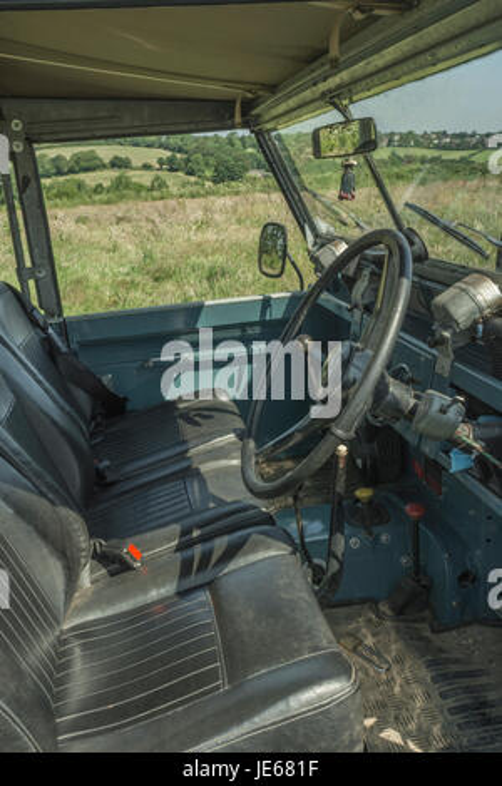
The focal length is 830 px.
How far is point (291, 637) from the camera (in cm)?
124.9
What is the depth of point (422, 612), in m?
1.808
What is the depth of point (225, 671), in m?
1.226
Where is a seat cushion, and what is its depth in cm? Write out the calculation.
Location: (206, 658)
Edges: (59, 661), (343, 658)
Apparent span = sqrt((343 - 59)^2 + (661 - 658)^2) = 284 px
Real span ≈ 43.0 cm
Depth = focal length * real span / apparent span = 830 * 43.0 / 284 = 125.7 cm
